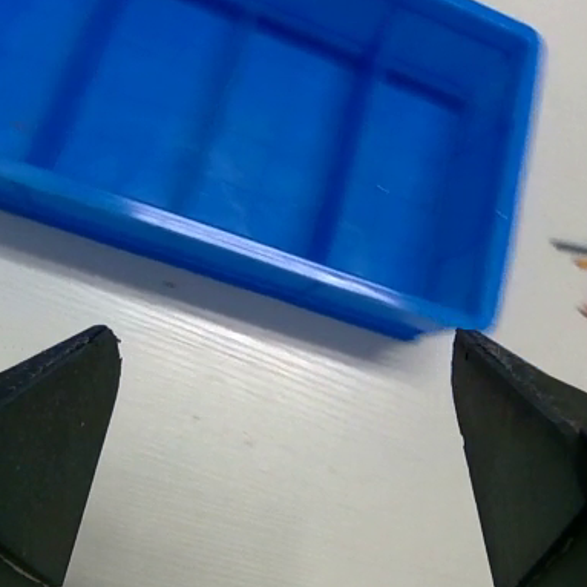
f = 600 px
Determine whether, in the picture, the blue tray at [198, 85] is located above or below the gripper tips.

Above.

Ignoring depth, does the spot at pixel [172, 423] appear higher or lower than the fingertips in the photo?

Lower.

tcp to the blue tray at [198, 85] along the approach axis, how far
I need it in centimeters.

Approx. 25.4 centimeters.

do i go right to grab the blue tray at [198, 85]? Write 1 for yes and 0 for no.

0

